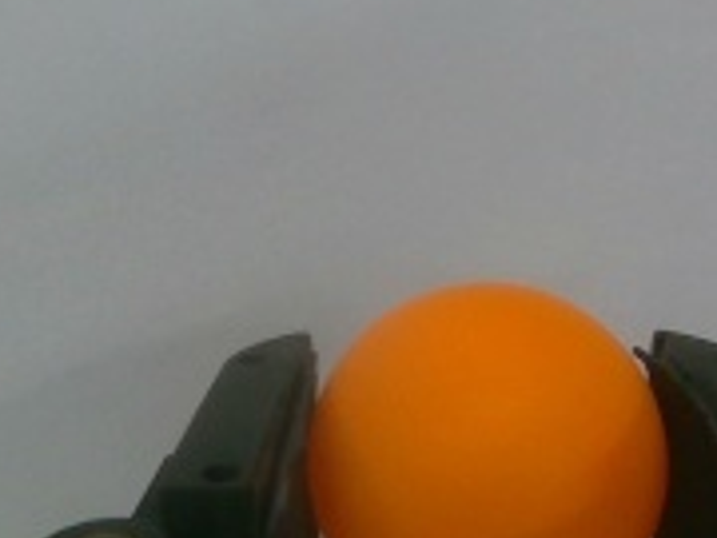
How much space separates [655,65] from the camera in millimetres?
177

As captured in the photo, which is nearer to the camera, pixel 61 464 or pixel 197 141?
pixel 61 464

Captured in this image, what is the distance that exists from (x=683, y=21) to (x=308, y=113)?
0.273 feet

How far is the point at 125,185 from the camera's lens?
0.155 m

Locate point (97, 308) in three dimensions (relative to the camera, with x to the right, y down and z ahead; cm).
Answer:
(-4.2, 0.7, 14.3)

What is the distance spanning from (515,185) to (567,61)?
0.034 metres

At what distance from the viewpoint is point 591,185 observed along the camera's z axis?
0.161 m

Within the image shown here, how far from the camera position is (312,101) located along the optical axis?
168 mm

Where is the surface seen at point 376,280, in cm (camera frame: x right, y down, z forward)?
(0.3, 0.2, 14.8)

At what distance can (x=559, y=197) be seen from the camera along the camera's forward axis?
159 mm

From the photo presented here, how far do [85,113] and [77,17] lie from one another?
0.078 feet

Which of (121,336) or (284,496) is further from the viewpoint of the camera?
(121,336)

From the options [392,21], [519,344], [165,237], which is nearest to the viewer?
[519,344]

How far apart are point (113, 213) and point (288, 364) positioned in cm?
7.1

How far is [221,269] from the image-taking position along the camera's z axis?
0.486ft

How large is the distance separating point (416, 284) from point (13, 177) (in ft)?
0.238

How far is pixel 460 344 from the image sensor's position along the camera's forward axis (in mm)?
77

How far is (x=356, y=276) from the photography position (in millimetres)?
148

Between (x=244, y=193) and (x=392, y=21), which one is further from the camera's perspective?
(x=392, y=21)

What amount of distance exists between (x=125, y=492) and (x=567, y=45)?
121 millimetres

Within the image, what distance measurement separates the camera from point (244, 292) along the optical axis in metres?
0.146

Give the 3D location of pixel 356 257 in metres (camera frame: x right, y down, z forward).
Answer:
(0.000, -0.002, 0.151)

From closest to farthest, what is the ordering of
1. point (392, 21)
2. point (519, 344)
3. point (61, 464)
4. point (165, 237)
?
point (519, 344) < point (61, 464) < point (165, 237) < point (392, 21)
